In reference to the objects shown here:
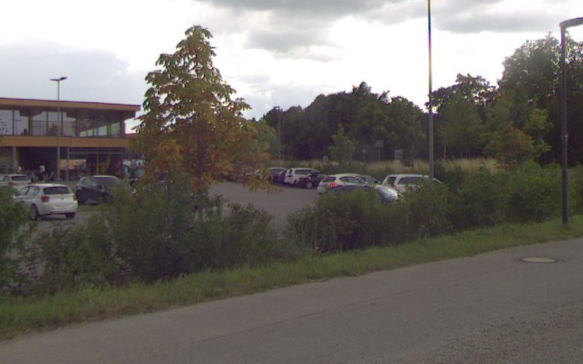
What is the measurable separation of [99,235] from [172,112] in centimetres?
355

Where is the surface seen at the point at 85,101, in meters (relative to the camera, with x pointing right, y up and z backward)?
(-22.15, 8.35, -76.81)

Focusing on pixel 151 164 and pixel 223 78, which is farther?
pixel 223 78

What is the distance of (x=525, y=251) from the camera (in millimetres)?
11589

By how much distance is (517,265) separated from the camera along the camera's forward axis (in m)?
10.1

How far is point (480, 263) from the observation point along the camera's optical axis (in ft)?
33.8

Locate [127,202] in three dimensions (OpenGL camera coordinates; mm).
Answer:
(-2775, -327, -12158)

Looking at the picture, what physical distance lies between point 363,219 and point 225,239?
16.5 feet

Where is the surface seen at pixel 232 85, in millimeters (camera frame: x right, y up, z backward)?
(-1258, 1989, -15272)

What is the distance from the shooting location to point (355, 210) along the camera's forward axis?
1633cm

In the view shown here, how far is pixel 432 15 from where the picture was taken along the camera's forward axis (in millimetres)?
27210

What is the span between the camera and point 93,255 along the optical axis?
38.4 feet

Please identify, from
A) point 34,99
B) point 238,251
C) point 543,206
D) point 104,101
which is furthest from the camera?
point 104,101

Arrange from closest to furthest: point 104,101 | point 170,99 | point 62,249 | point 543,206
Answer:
1. point 62,249
2. point 170,99
3. point 543,206
4. point 104,101

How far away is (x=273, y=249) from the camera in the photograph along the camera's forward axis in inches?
560

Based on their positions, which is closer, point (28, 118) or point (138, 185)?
point (138, 185)

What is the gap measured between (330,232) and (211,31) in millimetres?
4931

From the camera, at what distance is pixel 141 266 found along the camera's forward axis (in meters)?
14.4

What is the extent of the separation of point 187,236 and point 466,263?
14.1 feet

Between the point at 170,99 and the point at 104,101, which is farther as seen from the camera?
the point at 104,101

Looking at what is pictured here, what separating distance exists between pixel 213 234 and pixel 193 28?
5499 millimetres

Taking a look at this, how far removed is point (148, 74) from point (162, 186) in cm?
330

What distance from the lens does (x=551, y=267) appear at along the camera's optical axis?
9.90 metres
